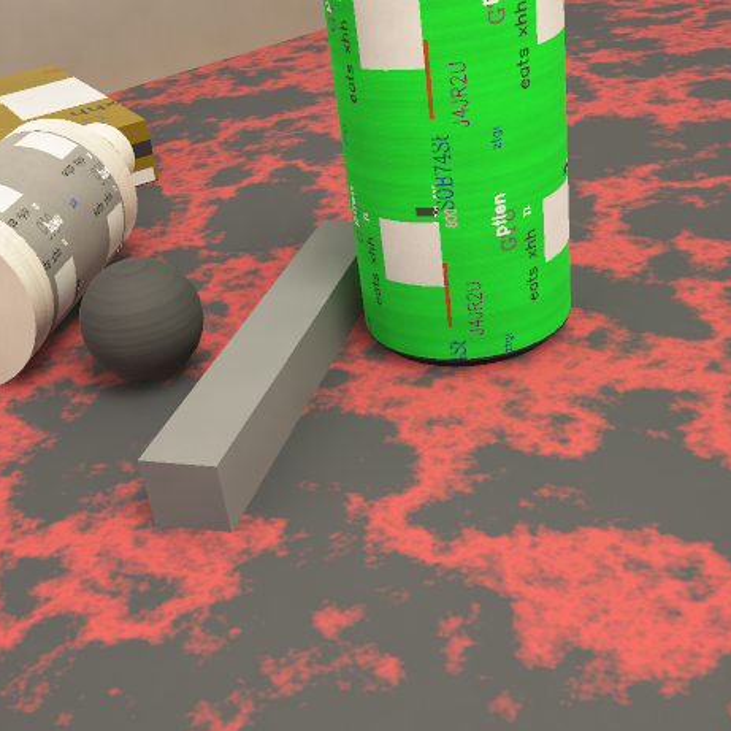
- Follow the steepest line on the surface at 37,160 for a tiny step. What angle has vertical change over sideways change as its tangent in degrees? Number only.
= 28
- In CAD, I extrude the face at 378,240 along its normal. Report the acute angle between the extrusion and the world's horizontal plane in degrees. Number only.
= 0
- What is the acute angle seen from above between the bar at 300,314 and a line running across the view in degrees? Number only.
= 74
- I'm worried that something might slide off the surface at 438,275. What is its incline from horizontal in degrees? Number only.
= 90
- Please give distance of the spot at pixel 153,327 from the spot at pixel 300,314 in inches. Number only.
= 2
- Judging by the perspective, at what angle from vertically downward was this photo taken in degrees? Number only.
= 60
